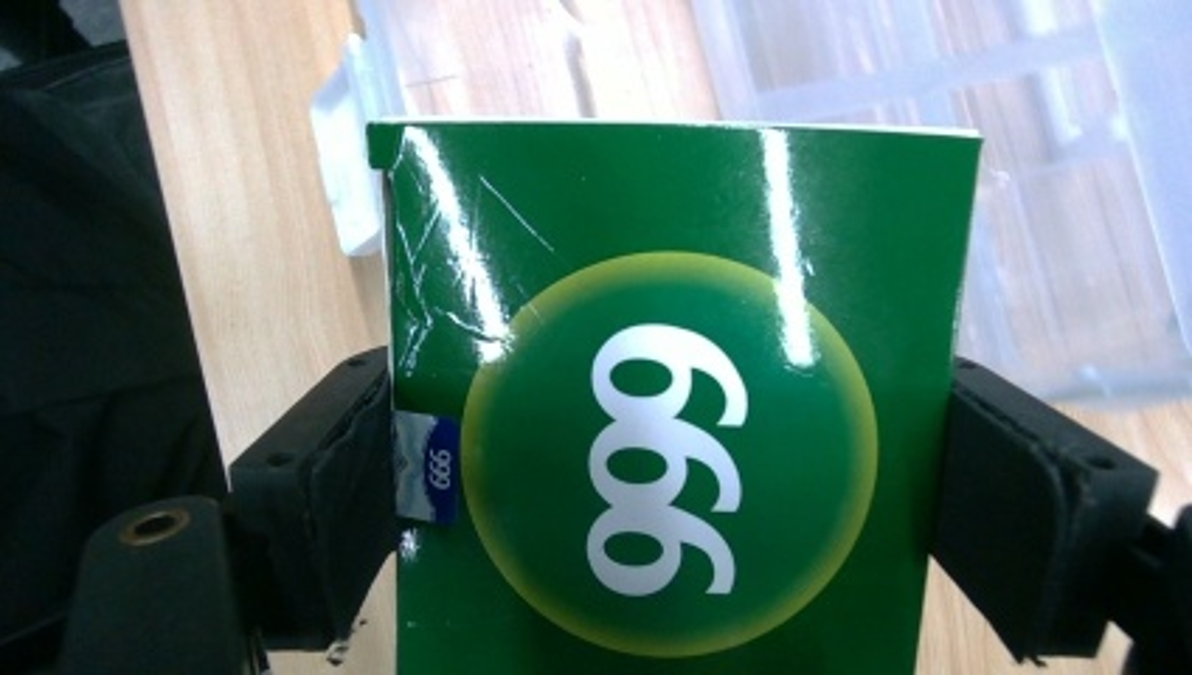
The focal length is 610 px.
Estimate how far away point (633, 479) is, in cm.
8.0
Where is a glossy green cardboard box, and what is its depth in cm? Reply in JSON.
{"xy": [676, 285], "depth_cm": 7.6}
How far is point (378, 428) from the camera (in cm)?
7.9
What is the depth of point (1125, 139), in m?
0.332
